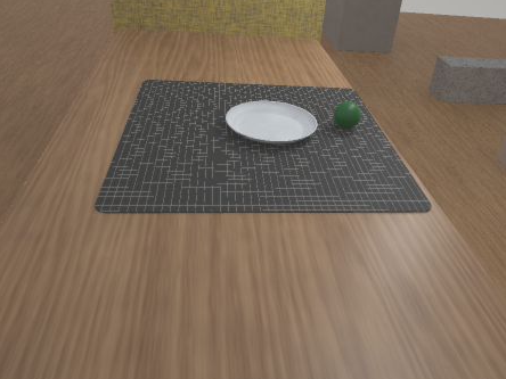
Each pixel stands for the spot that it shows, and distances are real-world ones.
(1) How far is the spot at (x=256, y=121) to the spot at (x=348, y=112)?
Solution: 15.5 cm.
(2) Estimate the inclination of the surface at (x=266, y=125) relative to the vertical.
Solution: 90 degrees.
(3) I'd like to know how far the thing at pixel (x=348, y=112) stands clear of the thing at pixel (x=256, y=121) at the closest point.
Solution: 3.4 cm.
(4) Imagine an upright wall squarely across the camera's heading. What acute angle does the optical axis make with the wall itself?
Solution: 55 degrees.
